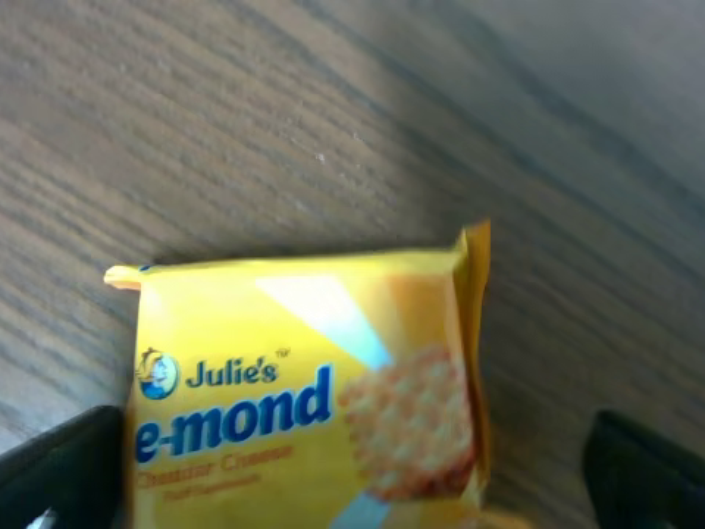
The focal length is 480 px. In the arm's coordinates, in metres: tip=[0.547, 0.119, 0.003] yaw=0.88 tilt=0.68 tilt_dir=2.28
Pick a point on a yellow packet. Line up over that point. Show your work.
Yellow packet: at (309, 425)
Spot straight below the gripper: (348, 434)
Gap right in the image ≈ -0.008 m
Gap up in the image ≈ 0.004 m
Image right, in the arm's axes = (cos(yaw), sin(yaw)) = (cos(0.88), sin(0.88)) = (0.637, 0.771)
Image up, in the arm's axes = (-sin(yaw), cos(yaw)) = (-0.771, 0.637)
Move = gap right * image right + gap up * image up = -0.008 * (0.637, 0.771) + 0.004 * (-0.771, 0.637) = (-0.008, -0.004) m
New position = tip + move = (0.547, 0.119) + (-0.008, -0.004) = (0.539, 0.115) m
Length of the move = sqrt((-0.008)^2 + (-0.004)^2) = 0.009 m
Lined up before moving (within 0.02 m)? 0.009 < 0.02, so yes
